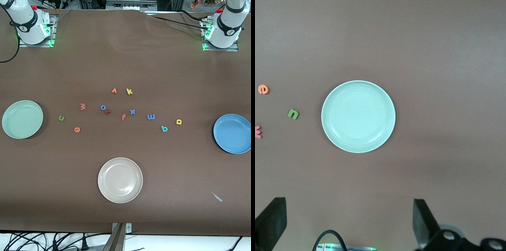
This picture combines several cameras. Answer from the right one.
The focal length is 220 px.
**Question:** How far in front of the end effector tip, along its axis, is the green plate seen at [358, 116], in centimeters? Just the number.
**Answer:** 44.0

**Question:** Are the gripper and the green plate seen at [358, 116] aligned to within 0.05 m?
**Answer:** yes

